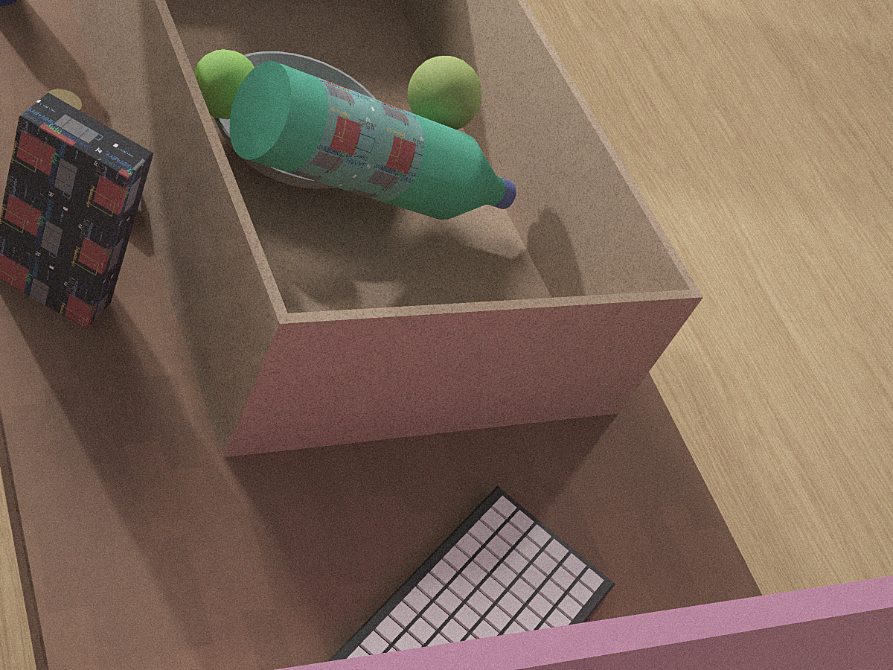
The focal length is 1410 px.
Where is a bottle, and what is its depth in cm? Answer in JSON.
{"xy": [361, 144], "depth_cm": 124.5}
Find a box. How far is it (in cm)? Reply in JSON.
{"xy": [69, 208], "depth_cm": 109.9}
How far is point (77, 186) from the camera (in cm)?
108.1
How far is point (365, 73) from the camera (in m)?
1.54
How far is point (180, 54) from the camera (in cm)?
118.6
